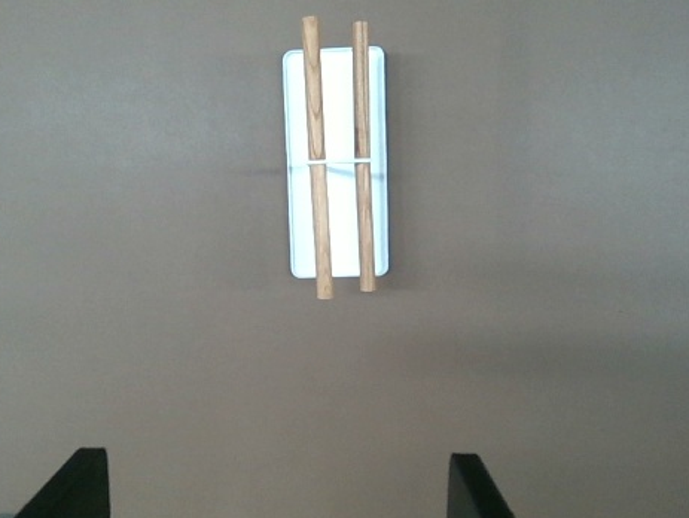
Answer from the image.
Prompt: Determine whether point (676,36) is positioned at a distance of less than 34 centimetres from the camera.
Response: No

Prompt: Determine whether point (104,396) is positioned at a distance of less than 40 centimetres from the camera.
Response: No

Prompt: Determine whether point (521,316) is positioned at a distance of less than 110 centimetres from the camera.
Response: Yes

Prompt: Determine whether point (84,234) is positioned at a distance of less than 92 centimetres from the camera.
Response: Yes

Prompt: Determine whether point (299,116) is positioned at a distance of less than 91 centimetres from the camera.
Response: Yes

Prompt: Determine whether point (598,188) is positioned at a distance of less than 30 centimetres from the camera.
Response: No

